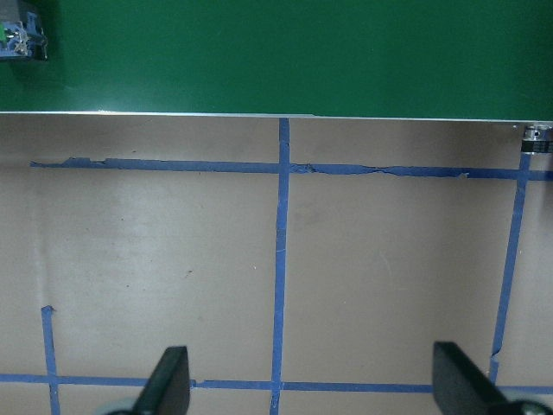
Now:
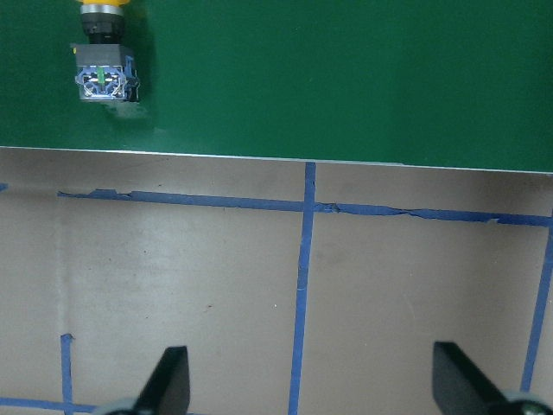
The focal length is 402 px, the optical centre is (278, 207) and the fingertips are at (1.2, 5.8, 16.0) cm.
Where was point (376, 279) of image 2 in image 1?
[352, 238]
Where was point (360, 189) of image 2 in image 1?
[334, 149]
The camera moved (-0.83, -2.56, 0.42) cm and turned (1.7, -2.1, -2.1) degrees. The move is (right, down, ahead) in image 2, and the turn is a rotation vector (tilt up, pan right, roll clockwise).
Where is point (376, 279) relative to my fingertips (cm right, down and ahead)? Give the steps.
In image 1: (352, 238)
Lens distortion: small
Corrected for the turn = (352, 238) rotated by (-1.7, 2.1, 2.1) degrees = (366, 253)
Shift in y = 253 - 279 = -26 px
Pixels from centre = 253 - 207 = 46 px
Depth = (focal length × move down - pixels from centre × move ahead) / shift = (402 × (-2.56) - 46 × 0.42) / (-26) = (-1029.12 - 19.32) / (-26) = -1048.44 / (-26) = 40.3 cm
Right of the camera = (x - centre x) × depth / focal length = (376 - 278) × 40.3 / 402 = 9.8 cm
Down from the camera = (y - centre y) × depth / focal length = (279 - 207) × 40.3 / 402 = 7.2 cm
Offset = (right, down, depth) - fingertips = (9.8, 7.2, 40.3) - (1.2, 5.8, 16.0) = (8.6, 1.4, 24.3) cm
Between the fingers? no
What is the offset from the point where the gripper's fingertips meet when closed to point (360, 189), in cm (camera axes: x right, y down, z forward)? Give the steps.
In image 1: (334, 149)
Lens distortion: small
Corrected for the turn = (334, 149) rotated by (-1.7, 2.1, 2.1) degrees = (351, 163)
Shift in y = 163 - 189 = -26 px
Pixels from centre = 163 - 207 = -44 px
Depth = (focal length × move down - pixels from centre × move ahead) / shift = (402 × (-2.56) - (-44) × 0.42) / (-26) = (-1029.12 - (-18.48)) / (-26) = -1010.64 / (-26) = 38.9 cm
Right of the camera = (x - centre x) × depth / focal length = (360 - 278) × 38.9 / 402 = 7.9 cm
Down from the camera = (y - centre y) × depth / focal length = (189 - 207) × 38.9 / 402 = -1.7 cm
Offset = (right, down, depth) - fingertips = (7.9, -1.7, 38.9) - (1.2, 5.8, 16.0) = (6.7, -7.5, 22.9) cm
Between the fingers? no
